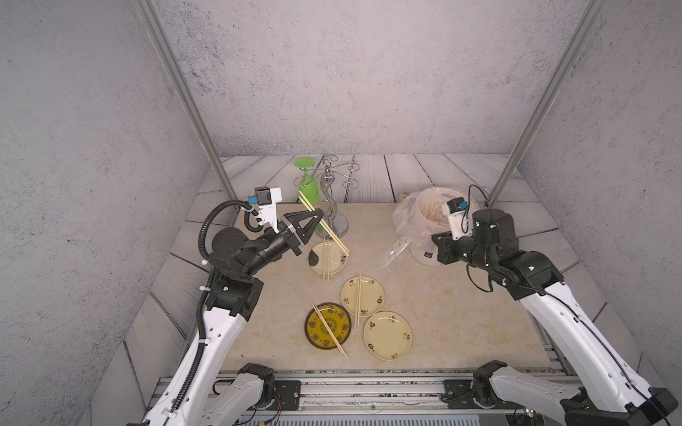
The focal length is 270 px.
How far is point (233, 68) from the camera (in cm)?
83.6
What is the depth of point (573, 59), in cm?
79.3
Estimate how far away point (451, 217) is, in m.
0.611
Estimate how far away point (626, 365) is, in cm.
39.2
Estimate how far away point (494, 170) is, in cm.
114.1
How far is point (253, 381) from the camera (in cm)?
62.0
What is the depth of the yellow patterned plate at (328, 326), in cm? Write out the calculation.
Real size ≈ 15.2 cm
Opposite edges: (311, 309), (344, 342)
Size in pixels = √((344 - 311)² + (342 - 309)²) = 47 px
Depth = focal length × real size / size in pixels = 270 × 15.2 / 47 = 87.3 cm
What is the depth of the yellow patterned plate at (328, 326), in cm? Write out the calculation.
Real size ≈ 14.4 cm
Opposite edges: (311, 342), (344, 309)
Size in pixels = √((344 - 311)² + (342 - 309)²) = 47 px
Depth = focal length × real size / size in pixels = 270 × 14.4 / 47 = 82.7 cm
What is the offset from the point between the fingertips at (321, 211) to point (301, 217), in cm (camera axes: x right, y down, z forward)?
-3.9, 1.4, -3.2
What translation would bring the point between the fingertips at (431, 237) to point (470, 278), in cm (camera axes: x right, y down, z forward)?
5.4, 8.6, -10.9
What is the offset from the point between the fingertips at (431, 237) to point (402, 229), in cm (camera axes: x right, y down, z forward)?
-3.8, -1.9, 19.1
